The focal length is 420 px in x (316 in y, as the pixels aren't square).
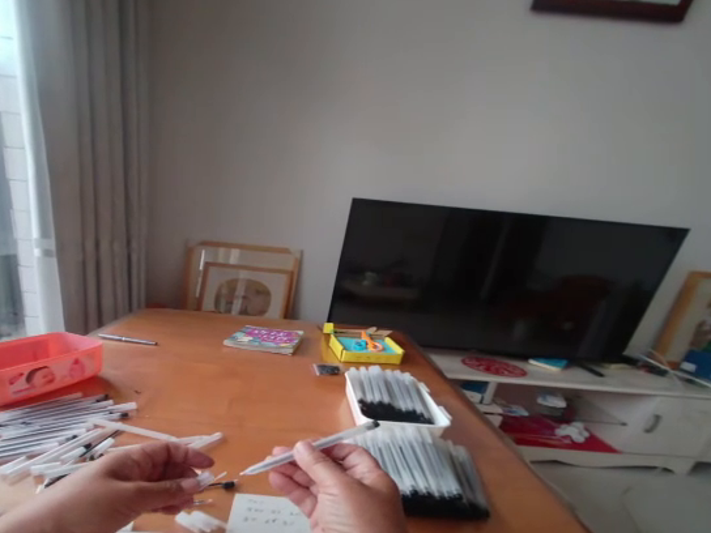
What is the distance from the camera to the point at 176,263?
5.768 ft

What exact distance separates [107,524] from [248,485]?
0.199 metres

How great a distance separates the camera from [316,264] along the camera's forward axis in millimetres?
1792

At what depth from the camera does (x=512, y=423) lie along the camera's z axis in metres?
2.151

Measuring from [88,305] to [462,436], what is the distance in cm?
115.2

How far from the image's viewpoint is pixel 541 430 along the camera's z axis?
205.9 cm

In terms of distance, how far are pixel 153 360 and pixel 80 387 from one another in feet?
0.576

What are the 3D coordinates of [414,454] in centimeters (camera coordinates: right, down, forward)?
(7.2, 29.4, 46.3)

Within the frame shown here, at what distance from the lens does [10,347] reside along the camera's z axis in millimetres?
590

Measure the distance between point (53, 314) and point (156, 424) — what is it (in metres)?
0.894

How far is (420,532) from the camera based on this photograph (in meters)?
0.381

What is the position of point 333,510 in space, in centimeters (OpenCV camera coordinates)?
(-1.2, 21.8, 24.7)

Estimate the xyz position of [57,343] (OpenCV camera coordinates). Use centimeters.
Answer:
(-54.1, 17.8, 66.0)

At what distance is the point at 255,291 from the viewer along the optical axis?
5.963 feet

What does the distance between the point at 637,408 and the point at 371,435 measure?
1.934 meters

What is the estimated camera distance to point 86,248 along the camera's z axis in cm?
114.2

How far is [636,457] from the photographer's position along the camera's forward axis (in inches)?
74.01
